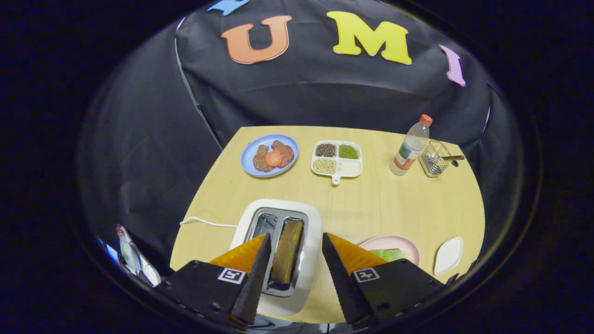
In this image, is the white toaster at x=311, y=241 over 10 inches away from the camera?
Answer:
no
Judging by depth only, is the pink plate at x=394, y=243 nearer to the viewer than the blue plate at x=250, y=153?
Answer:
yes
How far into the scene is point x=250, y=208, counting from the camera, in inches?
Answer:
I'd estimate 8.1 inches.
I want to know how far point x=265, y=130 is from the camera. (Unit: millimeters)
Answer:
Approximately 635 millimeters.
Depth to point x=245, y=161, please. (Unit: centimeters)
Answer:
About 47.9 centimeters.
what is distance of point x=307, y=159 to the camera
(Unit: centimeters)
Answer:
Depth: 49.0 centimeters.
